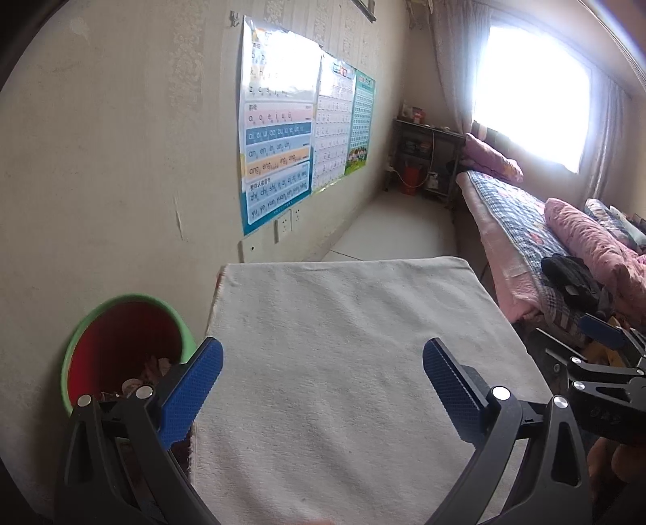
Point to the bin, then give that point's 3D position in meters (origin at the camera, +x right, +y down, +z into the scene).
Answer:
(120, 347), at (-0.372, 0.137, 0.326)

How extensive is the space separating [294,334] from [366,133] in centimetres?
138.7

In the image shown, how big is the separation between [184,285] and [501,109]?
2.997m

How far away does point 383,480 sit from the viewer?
0.620 ft

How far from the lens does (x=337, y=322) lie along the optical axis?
371 millimetres

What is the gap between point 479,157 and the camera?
1.640 meters

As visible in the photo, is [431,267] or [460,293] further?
[431,267]

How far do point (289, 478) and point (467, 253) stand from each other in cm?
126.9

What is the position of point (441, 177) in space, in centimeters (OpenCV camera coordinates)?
(115.0, -92.3, 209.9)

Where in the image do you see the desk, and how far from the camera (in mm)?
[342,323], 371 mm

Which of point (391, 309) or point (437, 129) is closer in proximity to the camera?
point (391, 309)

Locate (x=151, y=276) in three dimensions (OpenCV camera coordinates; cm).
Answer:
(-33.7, 0.9, 40.2)

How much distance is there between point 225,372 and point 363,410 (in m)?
0.177

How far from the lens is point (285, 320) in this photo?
1.196 ft

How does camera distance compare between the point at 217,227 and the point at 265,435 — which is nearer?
the point at 265,435

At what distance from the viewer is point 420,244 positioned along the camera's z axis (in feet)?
4.958

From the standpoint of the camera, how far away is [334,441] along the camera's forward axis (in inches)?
8.96

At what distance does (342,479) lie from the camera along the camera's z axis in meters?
0.191

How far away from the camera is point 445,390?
3.27 inches

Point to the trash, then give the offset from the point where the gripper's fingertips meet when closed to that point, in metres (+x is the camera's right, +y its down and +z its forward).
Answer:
[149,375], offset (-0.305, 0.146, 0.198)
